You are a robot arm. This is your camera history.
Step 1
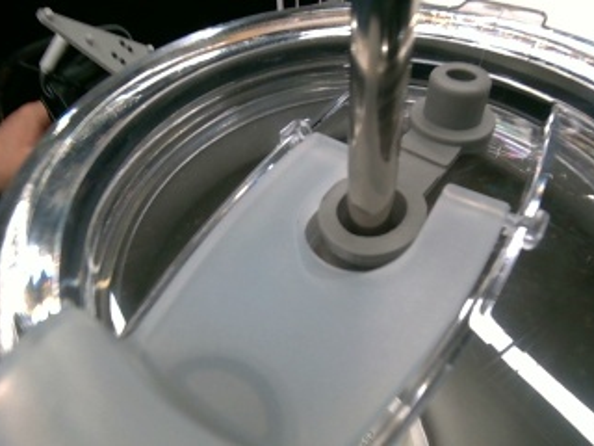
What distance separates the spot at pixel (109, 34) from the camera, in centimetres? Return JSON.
{"estimate_cm": 34.7}
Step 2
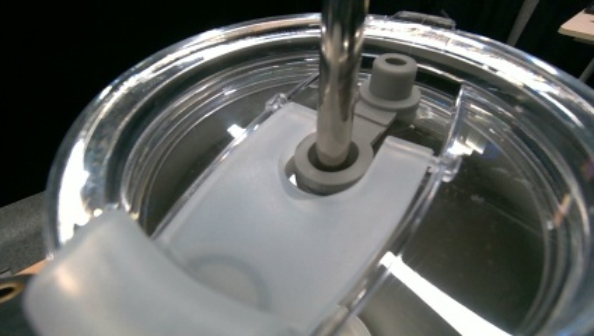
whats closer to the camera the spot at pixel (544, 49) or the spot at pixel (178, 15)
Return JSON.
{"estimate": "spot at pixel (178, 15)"}
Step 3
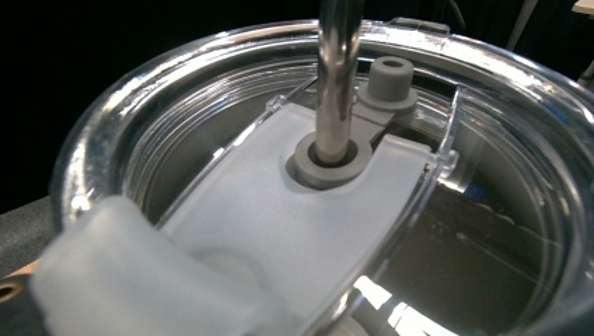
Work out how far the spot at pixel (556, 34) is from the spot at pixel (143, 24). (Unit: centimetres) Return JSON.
{"estimate_cm": 190.5}
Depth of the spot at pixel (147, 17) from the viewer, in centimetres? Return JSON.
{"estimate_cm": 112.5}
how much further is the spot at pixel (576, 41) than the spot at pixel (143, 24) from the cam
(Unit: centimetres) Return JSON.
{"estimate_cm": 35.6}
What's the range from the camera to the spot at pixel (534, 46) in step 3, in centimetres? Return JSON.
{"estimate_cm": 157.5}
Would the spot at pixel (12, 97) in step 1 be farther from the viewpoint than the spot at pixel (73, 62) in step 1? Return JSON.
{"estimate": true}
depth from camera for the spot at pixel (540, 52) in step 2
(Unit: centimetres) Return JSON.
{"estimate_cm": 158.4}
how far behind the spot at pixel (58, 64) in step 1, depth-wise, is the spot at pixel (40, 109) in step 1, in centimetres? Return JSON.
{"estimate_cm": 5.8}
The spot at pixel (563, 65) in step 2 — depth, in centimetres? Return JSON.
{"estimate_cm": 156.4}
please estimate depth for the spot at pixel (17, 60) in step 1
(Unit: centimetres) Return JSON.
{"estimate_cm": 36.3}
